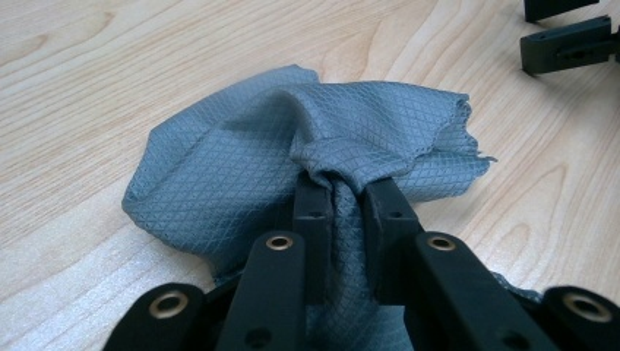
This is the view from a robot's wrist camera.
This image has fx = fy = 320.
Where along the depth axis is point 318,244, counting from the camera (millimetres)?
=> 75 mm
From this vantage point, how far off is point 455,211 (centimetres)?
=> 14.1 cm
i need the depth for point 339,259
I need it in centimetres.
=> 8.6 cm
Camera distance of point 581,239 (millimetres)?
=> 144 mm
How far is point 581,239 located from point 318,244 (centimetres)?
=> 14.1 cm
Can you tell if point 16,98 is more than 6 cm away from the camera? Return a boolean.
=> true
